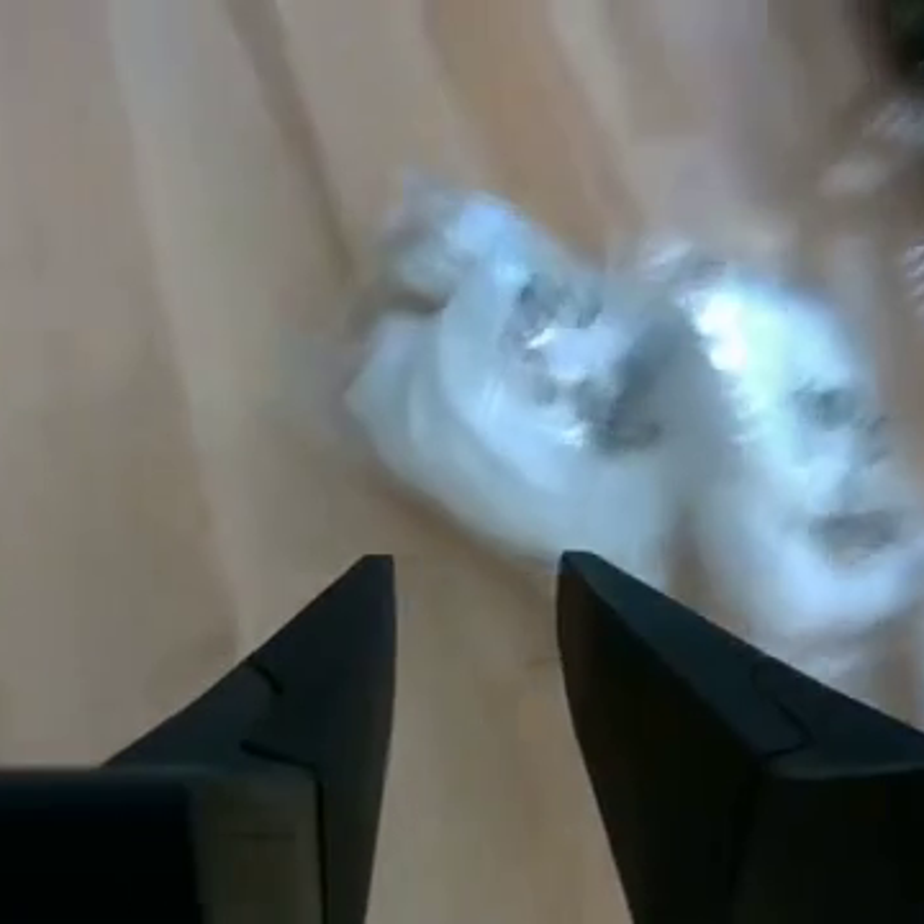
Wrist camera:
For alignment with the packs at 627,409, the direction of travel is right.
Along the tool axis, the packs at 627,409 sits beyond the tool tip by 2.5 inches.
